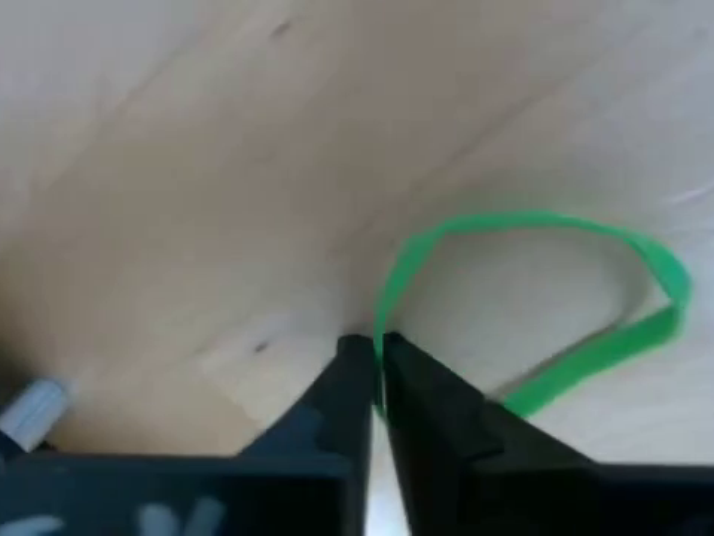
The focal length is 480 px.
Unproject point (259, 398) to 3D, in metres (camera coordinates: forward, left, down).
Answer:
(0.111, 0.023, 0.030)

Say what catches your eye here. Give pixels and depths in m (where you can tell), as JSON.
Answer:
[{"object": "wooden table", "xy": [137, 166], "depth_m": 0.086}, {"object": "green rubber band", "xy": [537, 304]}]

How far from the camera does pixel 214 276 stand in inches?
3.79

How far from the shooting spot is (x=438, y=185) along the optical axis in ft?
0.28

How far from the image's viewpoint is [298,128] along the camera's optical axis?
8.3 centimetres

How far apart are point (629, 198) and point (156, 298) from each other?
3.64 inches

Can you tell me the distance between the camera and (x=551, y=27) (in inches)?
2.96

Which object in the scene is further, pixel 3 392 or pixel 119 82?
pixel 3 392

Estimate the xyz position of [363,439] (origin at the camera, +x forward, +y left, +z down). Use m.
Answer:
(0.064, -0.001, 0.023)

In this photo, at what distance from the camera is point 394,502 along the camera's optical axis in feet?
0.40

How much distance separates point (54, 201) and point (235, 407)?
0.196ft

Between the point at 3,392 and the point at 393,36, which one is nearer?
the point at 393,36

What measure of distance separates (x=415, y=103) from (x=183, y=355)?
2.84 inches

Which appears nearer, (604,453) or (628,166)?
(628,166)

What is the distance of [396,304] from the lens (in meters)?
0.10

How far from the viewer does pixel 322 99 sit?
3.17 inches

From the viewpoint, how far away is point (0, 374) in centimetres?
11.0

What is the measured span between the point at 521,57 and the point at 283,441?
0.220 feet
